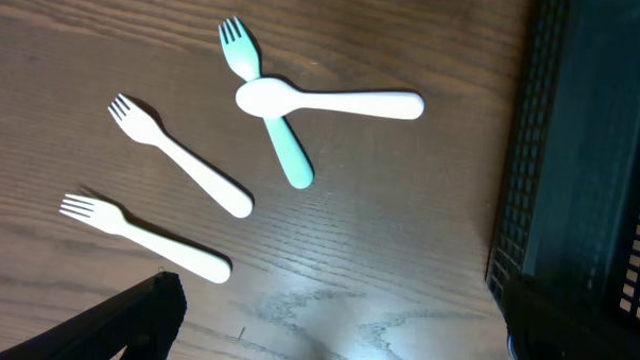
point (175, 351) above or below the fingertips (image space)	Below.
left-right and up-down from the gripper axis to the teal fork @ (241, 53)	0.083 m to the left, 0.032 m up.
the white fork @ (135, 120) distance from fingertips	0.288 m.
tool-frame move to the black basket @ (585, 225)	0.206 m to the right, 0.096 m down, 0.166 m forward.
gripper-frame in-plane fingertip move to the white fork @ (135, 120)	0.182 m to the left, 0.023 m down.
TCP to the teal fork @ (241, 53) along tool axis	0.234 m.
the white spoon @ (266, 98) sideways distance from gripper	0.062 m to the left.
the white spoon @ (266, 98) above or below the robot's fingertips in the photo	Above.
